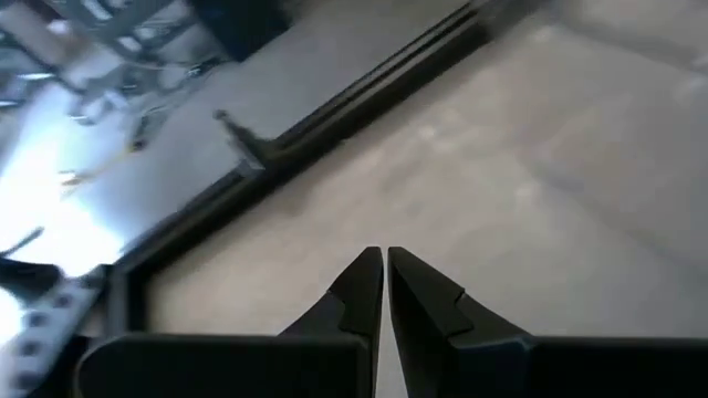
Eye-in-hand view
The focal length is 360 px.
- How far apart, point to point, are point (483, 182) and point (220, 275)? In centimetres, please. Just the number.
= 15.7
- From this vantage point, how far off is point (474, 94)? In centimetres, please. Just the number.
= 21.4
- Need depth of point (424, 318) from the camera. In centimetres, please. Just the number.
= 6.9
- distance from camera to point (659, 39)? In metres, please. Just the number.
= 0.183
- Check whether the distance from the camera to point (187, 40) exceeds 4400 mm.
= no
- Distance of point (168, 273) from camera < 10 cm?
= no
